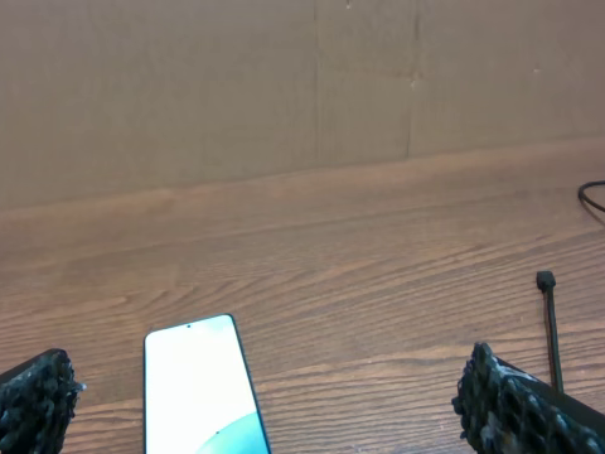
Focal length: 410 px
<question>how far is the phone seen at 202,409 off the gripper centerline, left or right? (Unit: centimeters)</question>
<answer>4.7cm left</answer>
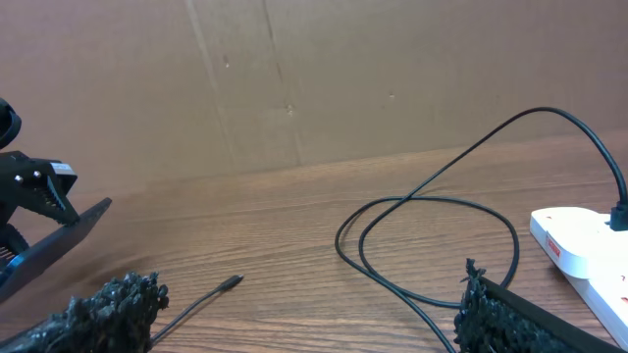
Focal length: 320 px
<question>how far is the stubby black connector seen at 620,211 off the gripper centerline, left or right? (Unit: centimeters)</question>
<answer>26.0cm right</answer>
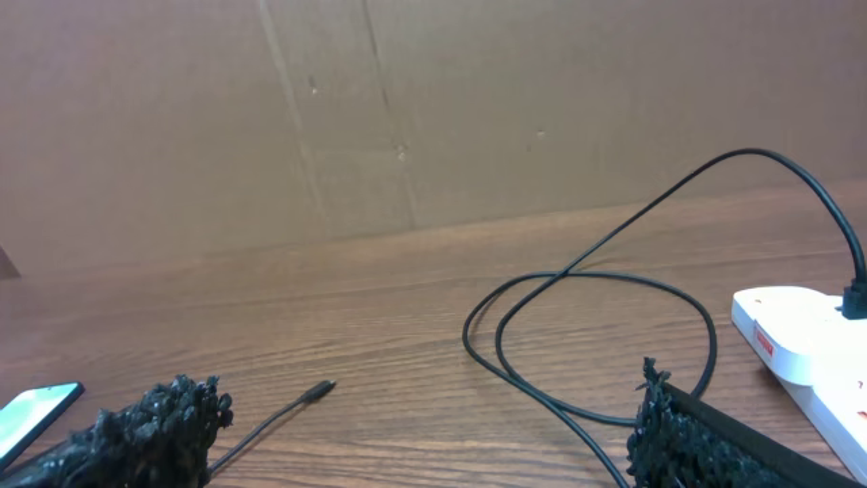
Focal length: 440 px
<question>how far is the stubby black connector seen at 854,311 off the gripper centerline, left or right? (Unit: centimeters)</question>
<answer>26.4cm right</answer>
